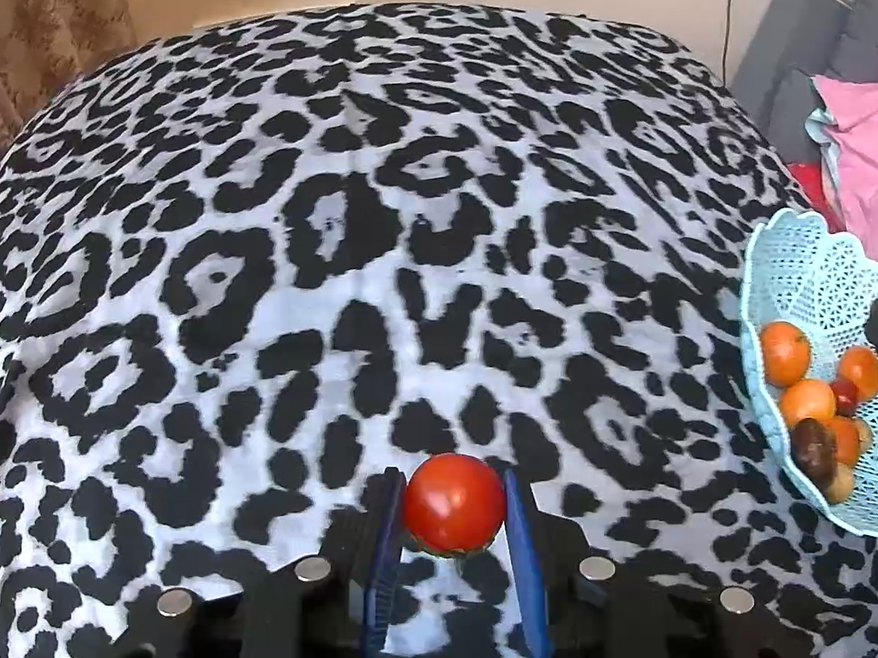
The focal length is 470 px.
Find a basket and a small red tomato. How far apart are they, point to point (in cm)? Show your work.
Basket: at (808, 278), depth: about 26.6 cm
Small red tomato: at (452, 512), depth: about 10.6 cm
Gap in the image plane: about 27.9 cm
Depth gap = 26.6 - 10.6 = 16.0 cm
Distance = sqrt(gap in the image plane^2 + depth gap^2) = sqrt(27.9^2 + 16.0^2) = 32.2 cm
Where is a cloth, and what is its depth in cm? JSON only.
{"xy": [276, 260], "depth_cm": 24.0}
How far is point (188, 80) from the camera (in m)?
0.293
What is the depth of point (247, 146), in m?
0.263
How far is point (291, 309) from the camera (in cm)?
23.0
